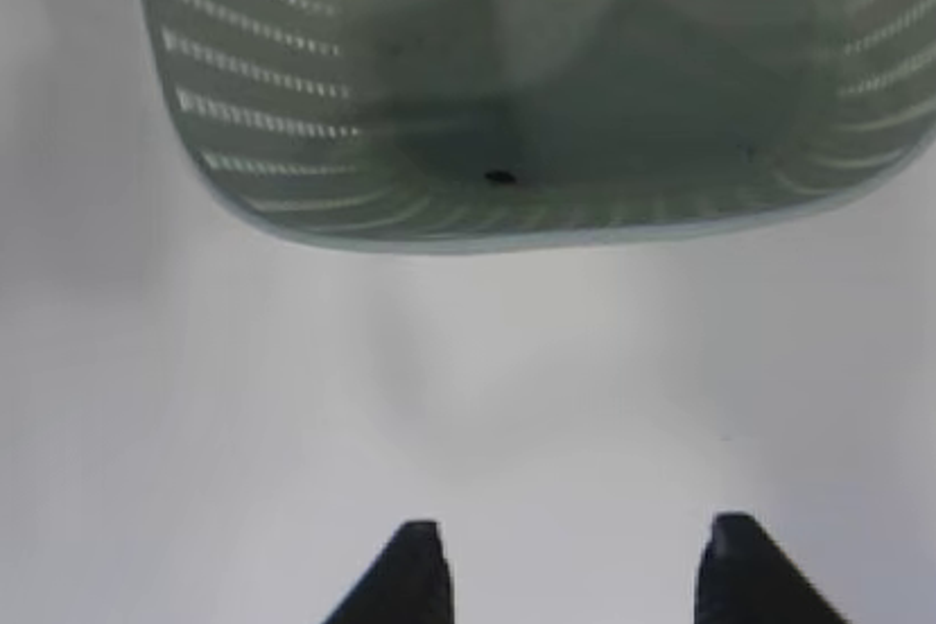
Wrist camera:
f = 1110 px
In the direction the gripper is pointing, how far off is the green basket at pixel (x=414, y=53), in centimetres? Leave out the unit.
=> 19.2
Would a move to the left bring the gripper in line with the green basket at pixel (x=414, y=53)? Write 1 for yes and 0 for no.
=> 1
